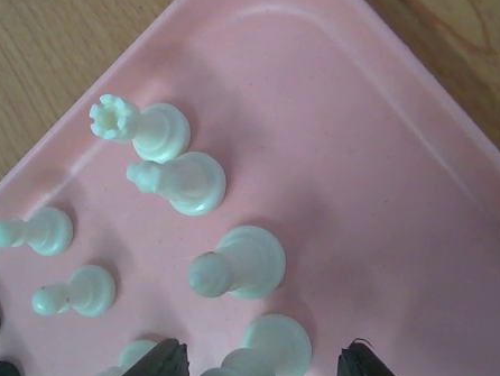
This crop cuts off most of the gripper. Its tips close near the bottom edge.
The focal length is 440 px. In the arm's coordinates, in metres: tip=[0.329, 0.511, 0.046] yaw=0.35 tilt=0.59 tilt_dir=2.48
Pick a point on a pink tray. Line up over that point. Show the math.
Pink tray: at (426, 253)
Spot straight below the gripper: (266, 366)
Offset right in the picture ≈ 0.033 m
Offset up in the picture ≈ 0.024 m
Picture right, in the arm's axes = (cos(yaw), sin(yaw)) = (cos(0.35), sin(0.35)) = (0.939, 0.343)
Picture up, in the arm's axes = (-sin(yaw), cos(yaw)) = (-0.343, 0.939)
Move = offset right × picture right + offset up × picture up = 0.033 × (0.939, 0.343) + 0.024 × (-0.343, 0.939) = (0.023, 0.034) m
New position = tip + move = (0.329, 0.511) + (0.023, 0.034) = (0.352, 0.545) m
Distance to move = √(0.023² + 0.034²) = 0.041 m
Lined up before moving (within 0.02 m)? 0.041 ≥ 0.02, so no
